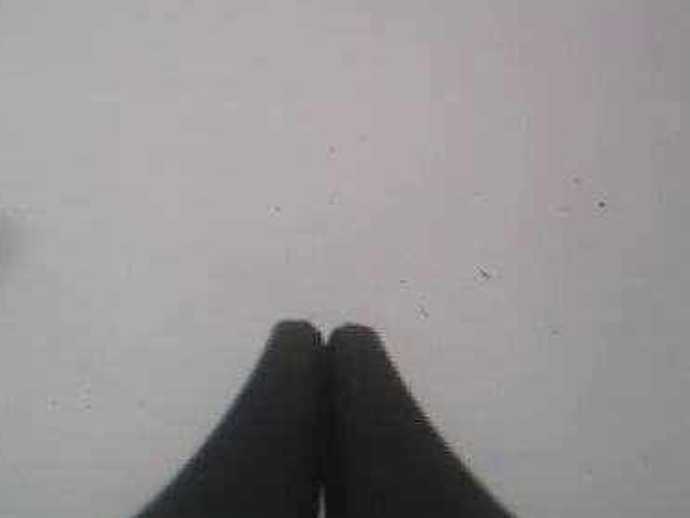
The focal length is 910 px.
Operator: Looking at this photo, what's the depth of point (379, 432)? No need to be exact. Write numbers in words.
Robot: Nine centimetres
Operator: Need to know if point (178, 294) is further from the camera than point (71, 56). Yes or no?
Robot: No
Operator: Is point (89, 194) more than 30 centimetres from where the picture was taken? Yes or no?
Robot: Yes
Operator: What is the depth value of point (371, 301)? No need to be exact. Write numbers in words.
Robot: Thirty-six centimetres
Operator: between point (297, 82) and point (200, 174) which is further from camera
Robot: Point (297, 82)
